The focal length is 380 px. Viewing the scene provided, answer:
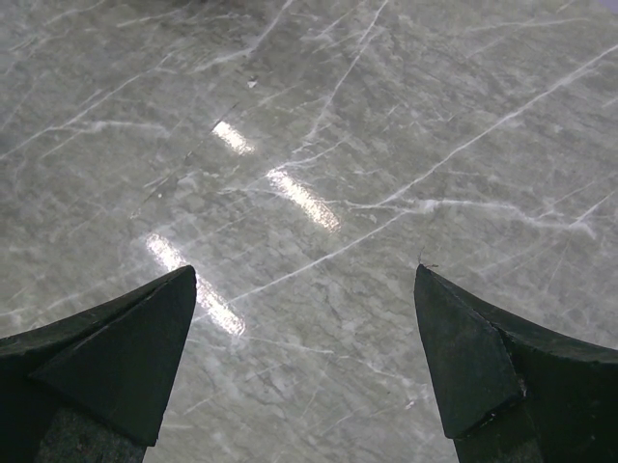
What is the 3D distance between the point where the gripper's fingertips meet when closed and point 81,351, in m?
0.083

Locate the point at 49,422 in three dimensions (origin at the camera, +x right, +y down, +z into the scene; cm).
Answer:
(-5.0, 3.6, 7.0)

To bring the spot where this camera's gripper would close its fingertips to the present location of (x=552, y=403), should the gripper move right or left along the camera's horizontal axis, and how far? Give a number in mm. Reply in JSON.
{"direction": "right", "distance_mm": 44}

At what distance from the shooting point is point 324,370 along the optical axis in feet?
1.172

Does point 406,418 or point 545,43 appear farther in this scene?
point 545,43

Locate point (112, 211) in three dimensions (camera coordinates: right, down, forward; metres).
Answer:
(-0.226, -0.020, 0.418)

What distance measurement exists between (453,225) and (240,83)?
0.274 m

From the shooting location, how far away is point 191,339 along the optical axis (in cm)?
38.0

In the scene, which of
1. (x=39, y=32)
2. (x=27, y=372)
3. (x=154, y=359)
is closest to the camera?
(x=27, y=372)

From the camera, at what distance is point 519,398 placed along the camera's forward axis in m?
0.072

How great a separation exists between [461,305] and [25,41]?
24.06 inches

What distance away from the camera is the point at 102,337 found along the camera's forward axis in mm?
86

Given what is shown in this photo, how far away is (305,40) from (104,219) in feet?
0.978

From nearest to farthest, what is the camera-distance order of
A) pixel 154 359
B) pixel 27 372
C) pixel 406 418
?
pixel 27 372, pixel 154 359, pixel 406 418

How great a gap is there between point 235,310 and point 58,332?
0.986ft

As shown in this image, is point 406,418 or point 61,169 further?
point 61,169

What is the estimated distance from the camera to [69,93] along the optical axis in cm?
45.4

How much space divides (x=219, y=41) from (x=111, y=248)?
0.263m

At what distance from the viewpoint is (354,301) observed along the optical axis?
14.34 inches

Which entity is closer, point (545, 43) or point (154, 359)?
point (154, 359)

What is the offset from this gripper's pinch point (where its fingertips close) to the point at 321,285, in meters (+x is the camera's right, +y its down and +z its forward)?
(0.010, 0.037, 0.222)

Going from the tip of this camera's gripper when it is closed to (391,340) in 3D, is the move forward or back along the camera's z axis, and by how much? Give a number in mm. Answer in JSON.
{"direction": "forward", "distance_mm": 204}

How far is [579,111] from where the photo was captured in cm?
36.5

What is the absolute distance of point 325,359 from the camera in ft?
1.177

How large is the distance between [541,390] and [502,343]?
0.015 m

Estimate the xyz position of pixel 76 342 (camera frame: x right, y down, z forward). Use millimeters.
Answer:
(-50, 24, 79)

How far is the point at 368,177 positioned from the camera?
1.257ft
